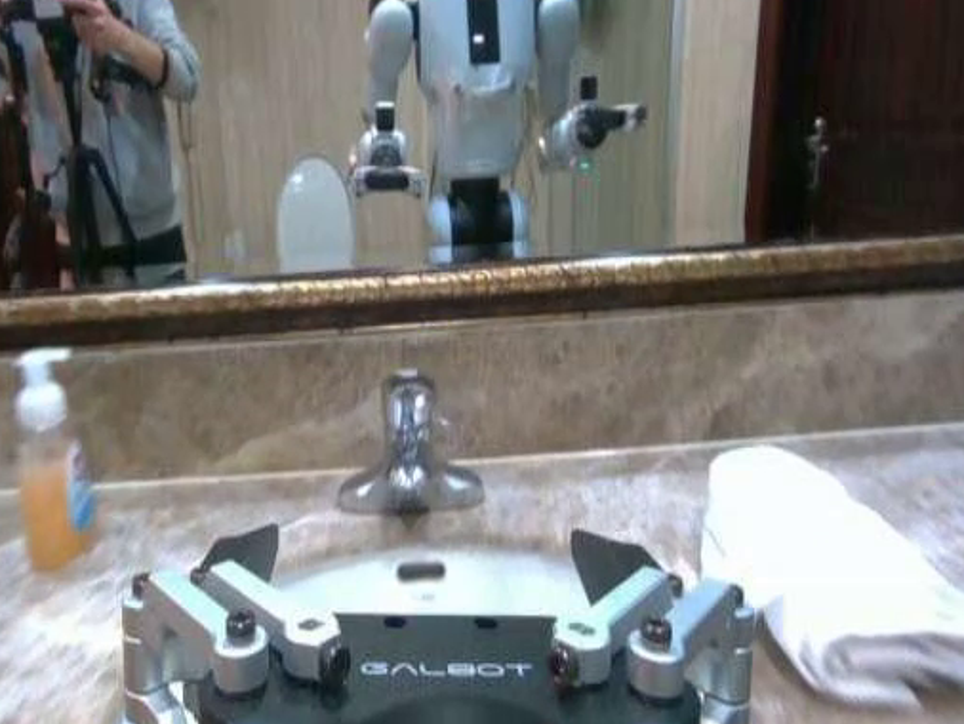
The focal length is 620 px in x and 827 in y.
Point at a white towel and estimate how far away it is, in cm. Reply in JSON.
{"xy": [867, 620], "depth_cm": 35.8}
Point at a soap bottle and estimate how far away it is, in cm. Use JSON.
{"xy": [54, 484], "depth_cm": 53.5}
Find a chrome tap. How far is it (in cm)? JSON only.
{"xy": [410, 481], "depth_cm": 48.3}
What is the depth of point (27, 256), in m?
1.499
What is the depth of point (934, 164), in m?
1.216
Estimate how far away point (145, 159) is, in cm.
151.2
